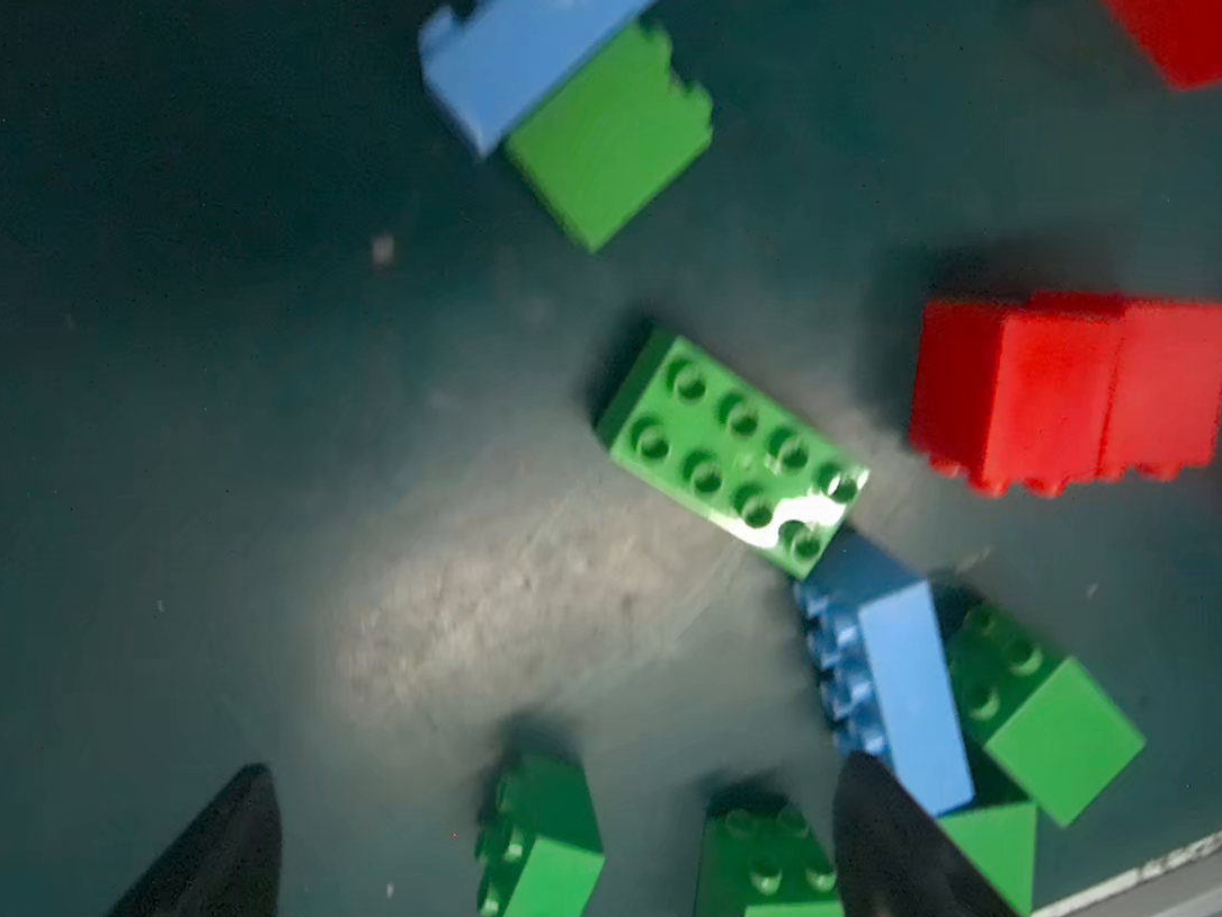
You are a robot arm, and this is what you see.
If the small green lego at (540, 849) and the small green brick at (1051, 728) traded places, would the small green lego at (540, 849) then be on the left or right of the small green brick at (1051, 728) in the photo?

Right.

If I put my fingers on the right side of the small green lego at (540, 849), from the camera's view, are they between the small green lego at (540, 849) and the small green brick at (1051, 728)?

Yes.

